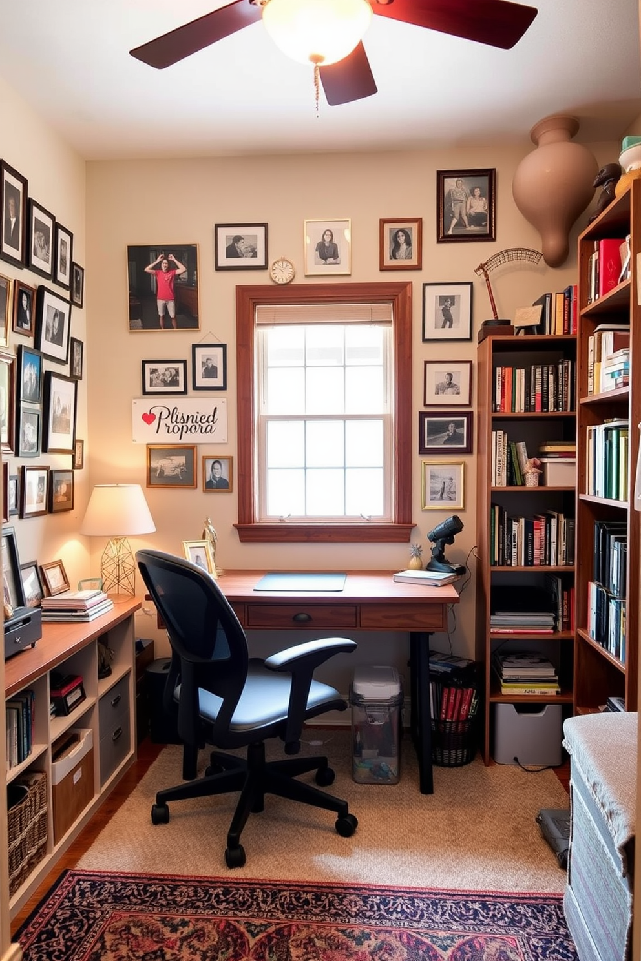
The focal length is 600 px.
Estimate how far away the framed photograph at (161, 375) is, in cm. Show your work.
Edges: (141, 377), (187, 377)
Actual size ~ 23.2 cm
Apparent size = 187 - 141 = 46 px
Depth = focal length * actual size / apparent size = 600 * 23.2 / 46 = 302.6 cm
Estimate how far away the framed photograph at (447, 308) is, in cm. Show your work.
Edges: (447, 282), (447, 342)
Actual size ~ 29.2 cm
Apparent size = 342 - 282 = 60 px
Depth = focal length * actual size / apparent size = 600 * 29.2 / 60 = 292.0 cm
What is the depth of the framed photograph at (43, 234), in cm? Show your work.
Edges: (42, 206), (41, 276)
Actual size ~ 30.3 cm
Apparent size = sqrt((42 - 41)**2 + (276 - 206)**2) = 70 px
Depth = focal length * actual size / apparent size = 600 * 30.3 / 70 = 259.7 cm
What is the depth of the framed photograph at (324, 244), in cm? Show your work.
Edges: (327, 220), (327, 276)
Actual size ~ 27.7 cm
Apparent size = 276 - 220 = 56 px
Depth = focal length * actual size / apparent size = 600 * 27.7 / 56 = 296.8 cm
